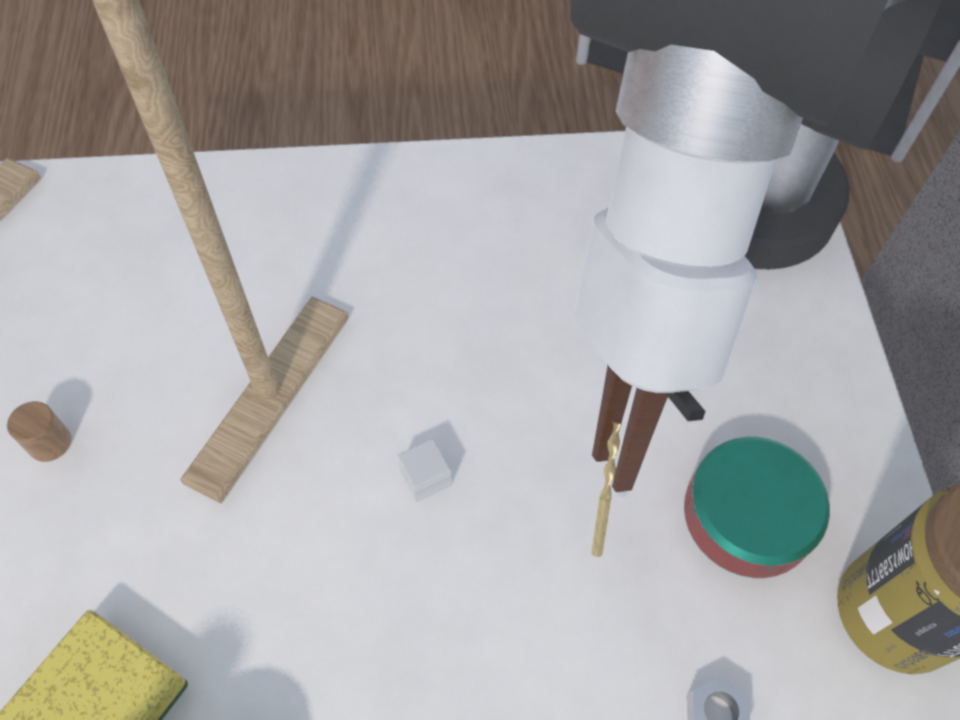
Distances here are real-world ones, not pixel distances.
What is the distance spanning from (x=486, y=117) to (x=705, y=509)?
1211mm

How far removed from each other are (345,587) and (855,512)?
1.093 ft

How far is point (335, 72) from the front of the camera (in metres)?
1.704

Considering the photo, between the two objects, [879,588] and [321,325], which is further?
[321,325]

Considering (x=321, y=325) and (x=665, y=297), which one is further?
(x=321, y=325)

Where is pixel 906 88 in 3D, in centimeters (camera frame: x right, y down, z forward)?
(77.9, -49.6, 170.3)

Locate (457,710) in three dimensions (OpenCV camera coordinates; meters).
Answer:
(-0.013, 0.205, 0.545)

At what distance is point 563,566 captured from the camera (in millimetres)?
588

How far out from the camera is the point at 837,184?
70.1 cm

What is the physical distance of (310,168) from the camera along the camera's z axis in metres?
0.745

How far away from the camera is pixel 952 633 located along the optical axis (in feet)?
1.574

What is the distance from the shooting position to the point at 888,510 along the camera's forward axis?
2.004 ft

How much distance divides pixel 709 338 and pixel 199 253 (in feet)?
0.860

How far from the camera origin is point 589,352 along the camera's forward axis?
0.666 metres

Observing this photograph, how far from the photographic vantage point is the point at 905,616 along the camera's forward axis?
0.499 m

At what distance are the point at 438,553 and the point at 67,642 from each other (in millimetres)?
221
